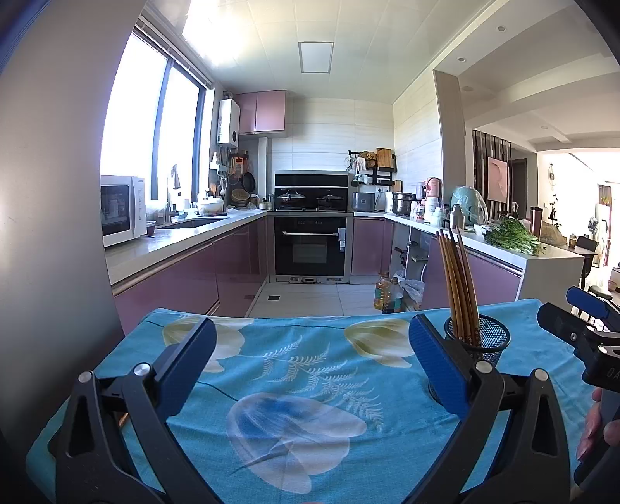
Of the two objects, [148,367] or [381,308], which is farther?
[381,308]

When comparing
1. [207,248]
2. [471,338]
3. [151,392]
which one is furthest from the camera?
[207,248]

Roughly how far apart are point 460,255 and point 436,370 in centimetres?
25.1

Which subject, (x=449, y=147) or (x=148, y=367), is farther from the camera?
(x=449, y=147)

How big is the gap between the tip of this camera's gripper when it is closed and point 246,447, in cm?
17.9

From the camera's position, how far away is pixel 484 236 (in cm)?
92.3

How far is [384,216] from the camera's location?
2318 millimetres

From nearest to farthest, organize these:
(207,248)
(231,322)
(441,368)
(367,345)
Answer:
(441,368)
(367,345)
(231,322)
(207,248)

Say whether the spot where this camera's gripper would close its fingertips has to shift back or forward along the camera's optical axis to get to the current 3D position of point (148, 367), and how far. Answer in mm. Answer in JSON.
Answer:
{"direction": "back", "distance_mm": 68}

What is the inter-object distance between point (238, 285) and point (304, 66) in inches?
83.24

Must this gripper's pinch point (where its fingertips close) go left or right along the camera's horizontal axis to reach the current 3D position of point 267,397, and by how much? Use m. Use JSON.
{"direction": "left", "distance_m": 0.054}

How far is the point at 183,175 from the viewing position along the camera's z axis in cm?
197.0

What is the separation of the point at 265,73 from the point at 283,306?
236.6 centimetres

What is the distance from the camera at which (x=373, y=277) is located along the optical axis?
8.540ft

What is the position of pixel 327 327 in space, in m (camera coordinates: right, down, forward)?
(0.025, 0.131, 0.393)

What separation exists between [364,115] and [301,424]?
10.655ft

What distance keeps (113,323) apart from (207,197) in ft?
6.626

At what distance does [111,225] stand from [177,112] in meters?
1.617

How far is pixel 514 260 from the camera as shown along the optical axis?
2.126 feet

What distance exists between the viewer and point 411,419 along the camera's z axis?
0.205m

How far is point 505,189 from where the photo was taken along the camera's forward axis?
2860 millimetres

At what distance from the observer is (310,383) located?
27.7cm

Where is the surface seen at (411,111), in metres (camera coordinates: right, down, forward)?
(1.083, -1.524, 2.137)

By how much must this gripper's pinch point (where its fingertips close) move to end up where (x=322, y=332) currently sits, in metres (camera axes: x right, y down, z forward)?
(0.016, 0.101, 0.250)

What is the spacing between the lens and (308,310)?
2018 mm

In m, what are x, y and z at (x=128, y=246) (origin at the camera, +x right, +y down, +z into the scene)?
(-0.653, -0.013, 0.660)

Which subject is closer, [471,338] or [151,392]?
[151,392]
